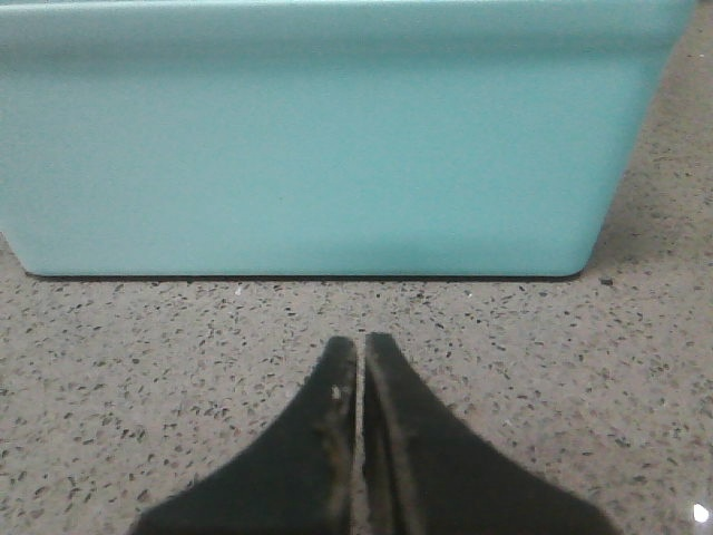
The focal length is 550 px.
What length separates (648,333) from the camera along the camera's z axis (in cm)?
18.9

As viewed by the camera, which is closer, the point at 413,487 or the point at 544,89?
the point at 413,487

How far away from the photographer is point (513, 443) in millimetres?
156

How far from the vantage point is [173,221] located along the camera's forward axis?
19.5cm

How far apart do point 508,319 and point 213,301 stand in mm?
108

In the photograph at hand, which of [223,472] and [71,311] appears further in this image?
[71,311]

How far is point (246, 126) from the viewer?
171 millimetres

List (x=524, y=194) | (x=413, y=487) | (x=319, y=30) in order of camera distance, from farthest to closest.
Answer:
(x=524, y=194)
(x=319, y=30)
(x=413, y=487)

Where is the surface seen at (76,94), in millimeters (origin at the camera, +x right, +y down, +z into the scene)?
(-85, -46, 168)

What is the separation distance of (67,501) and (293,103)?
0.12 m

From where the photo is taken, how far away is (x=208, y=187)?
0.19 m

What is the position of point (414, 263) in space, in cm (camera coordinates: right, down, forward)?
(2.2, 0.7, 20.6)

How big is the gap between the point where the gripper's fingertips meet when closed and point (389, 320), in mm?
81

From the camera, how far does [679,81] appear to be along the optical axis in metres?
0.39

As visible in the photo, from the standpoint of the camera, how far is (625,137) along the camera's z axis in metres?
0.17

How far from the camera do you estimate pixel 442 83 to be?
161mm

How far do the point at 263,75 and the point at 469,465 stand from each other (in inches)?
5.07

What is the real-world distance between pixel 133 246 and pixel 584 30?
6.49 inches

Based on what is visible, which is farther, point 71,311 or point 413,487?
point 71,311

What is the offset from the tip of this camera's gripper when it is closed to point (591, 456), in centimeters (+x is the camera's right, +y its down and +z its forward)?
(6.5, 2.5, 3.6)

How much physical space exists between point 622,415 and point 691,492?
2.6 cm

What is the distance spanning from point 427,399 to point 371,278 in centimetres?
12.9

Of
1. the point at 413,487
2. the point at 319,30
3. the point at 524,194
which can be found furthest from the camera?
the point at 524,194

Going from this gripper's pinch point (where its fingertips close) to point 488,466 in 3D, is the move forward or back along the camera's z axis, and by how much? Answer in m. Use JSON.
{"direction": "back", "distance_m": 0.050}

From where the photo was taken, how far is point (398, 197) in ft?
0.61

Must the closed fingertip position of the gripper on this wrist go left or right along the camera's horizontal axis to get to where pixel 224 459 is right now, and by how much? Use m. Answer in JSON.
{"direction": "left", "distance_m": 0.036}

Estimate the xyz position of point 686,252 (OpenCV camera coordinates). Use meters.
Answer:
(0.134, 0.003, 0.225)
